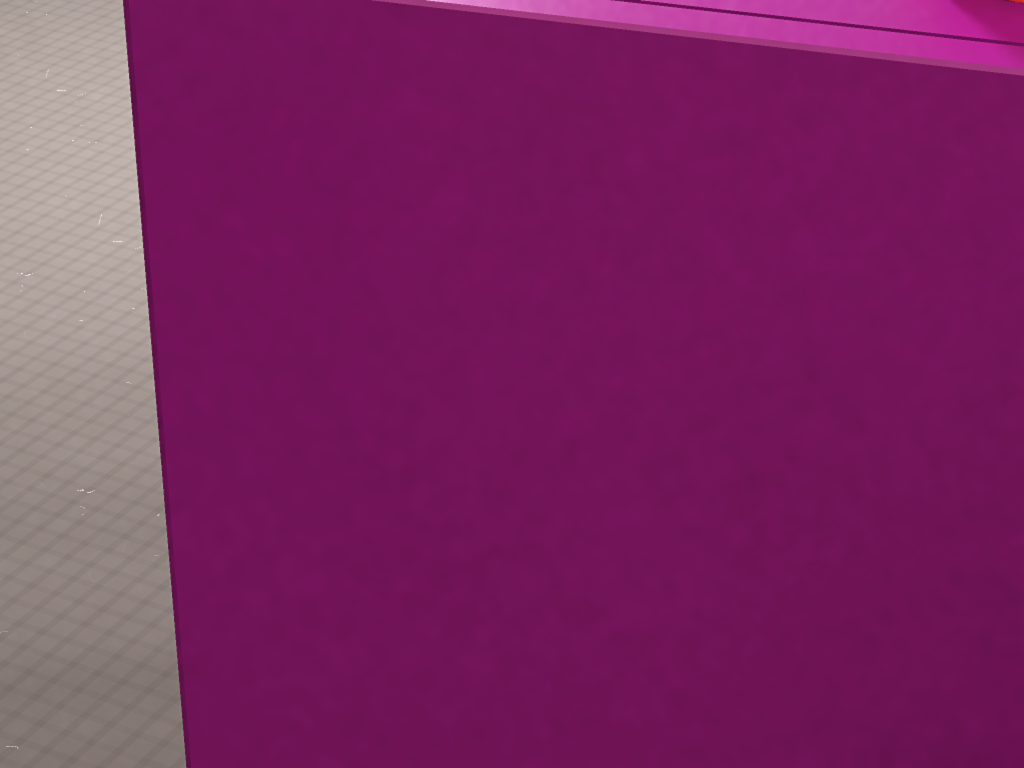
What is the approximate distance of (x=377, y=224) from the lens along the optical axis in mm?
515

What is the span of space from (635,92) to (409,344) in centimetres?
8.5

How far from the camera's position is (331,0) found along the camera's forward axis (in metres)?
0.492

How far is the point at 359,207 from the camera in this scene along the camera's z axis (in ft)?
1.686

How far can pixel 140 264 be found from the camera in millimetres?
1483

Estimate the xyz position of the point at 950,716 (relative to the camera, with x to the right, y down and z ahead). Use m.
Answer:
(0.100, 0.076, 0.530)

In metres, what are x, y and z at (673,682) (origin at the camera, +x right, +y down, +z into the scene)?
(0.038, 0.070, 0.549)

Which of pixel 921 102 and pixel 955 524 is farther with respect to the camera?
pixel 955 524

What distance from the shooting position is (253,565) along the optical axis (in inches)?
22.52

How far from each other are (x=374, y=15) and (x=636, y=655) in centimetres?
16.4

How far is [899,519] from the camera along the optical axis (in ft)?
1.671

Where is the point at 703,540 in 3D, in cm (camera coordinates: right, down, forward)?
(4.3, 3.6, 52.8)

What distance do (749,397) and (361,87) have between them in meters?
0.107

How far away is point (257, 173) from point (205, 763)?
0.570 ft

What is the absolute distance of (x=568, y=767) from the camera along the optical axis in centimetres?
57.2

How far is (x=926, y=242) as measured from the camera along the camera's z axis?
0.476 metres

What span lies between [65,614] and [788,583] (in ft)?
2.250

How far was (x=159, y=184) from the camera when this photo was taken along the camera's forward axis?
0.527 m

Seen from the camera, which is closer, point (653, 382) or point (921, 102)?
point (921, 102)

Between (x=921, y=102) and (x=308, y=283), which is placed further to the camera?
(x=308, y=283)

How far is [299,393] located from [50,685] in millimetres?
595
